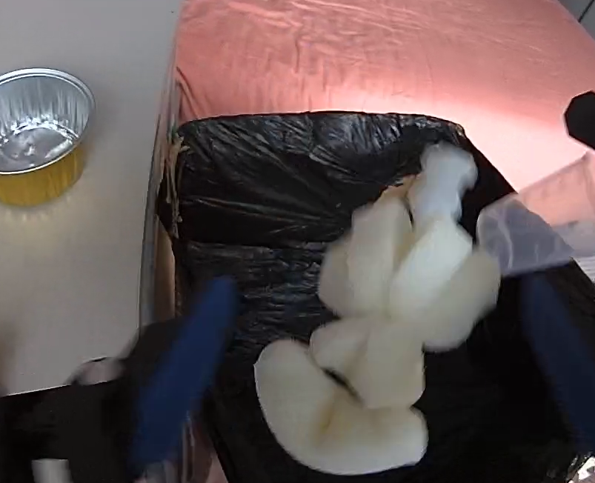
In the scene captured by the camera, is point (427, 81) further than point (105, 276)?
Yes

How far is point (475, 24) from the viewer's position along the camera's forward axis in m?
1.117

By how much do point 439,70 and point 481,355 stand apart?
0.682 m

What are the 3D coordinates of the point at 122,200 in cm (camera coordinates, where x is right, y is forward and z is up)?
(-9.4, 23.1, 1.9)

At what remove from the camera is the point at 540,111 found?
37.10 inches

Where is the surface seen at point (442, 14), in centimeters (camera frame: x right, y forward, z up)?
(38.7, 109.9, 62.2)

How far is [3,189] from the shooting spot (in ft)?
0.633

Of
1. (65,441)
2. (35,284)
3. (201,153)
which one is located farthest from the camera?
(201,153)

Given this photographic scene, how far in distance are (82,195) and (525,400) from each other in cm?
47.6

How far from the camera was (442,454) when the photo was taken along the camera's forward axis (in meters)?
0.448

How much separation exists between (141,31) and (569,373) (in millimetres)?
346

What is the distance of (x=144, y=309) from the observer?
20.7 cm

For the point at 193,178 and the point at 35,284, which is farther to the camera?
the point at 193,178

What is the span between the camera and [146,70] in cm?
29.0

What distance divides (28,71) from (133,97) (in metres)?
0.076

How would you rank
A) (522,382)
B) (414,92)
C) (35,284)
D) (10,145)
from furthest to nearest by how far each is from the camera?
(414,92) → (522,382) → (10,145) → (35,284)

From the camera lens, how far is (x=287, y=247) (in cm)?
56.4

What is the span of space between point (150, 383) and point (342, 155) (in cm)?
40.4

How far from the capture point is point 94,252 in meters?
0.211

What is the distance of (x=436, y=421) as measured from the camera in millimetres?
473

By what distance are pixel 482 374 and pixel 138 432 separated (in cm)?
51.3

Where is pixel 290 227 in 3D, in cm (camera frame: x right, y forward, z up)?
(-0.9, 53.7, 1.6)
